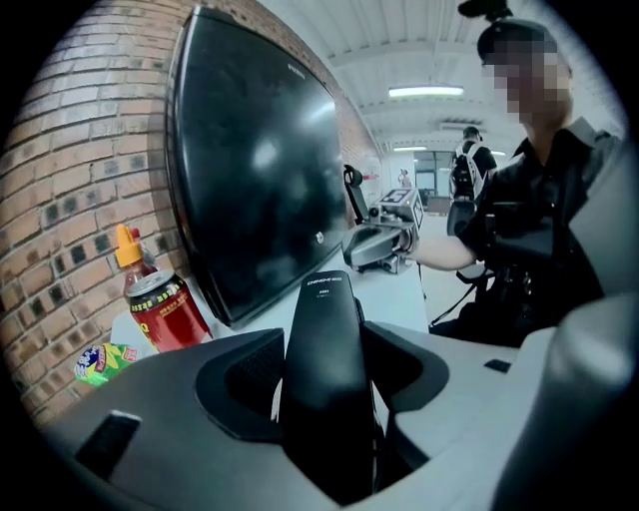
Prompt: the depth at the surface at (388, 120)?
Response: approx. 274.4 centimeters

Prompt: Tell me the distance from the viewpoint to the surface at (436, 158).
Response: approx. 381.4 centimeters

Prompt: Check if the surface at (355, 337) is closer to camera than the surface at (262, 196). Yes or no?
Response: yes

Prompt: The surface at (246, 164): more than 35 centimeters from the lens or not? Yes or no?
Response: no

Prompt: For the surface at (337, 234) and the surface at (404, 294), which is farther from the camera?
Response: the surface at (337, 234)

